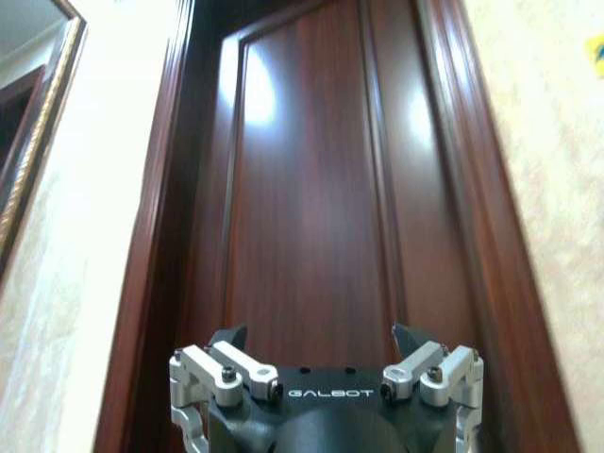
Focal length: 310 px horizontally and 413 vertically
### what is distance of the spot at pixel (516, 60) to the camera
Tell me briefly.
I'd say 17.1 inches.

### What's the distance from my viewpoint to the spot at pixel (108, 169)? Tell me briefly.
Its depth is about 28.3 inches.

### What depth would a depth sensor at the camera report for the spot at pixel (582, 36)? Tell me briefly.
That's 16.2 inches.

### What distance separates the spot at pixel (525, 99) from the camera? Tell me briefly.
Looks like 16.2 inches.

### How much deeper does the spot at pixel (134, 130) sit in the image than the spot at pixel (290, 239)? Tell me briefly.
by 6.9 inches

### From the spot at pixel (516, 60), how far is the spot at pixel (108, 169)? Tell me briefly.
Straight line: 32.2 inches.

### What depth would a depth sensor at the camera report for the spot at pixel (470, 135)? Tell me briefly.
15.6 inches, roughly.

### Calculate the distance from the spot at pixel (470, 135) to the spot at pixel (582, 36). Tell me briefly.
~7.2 inches

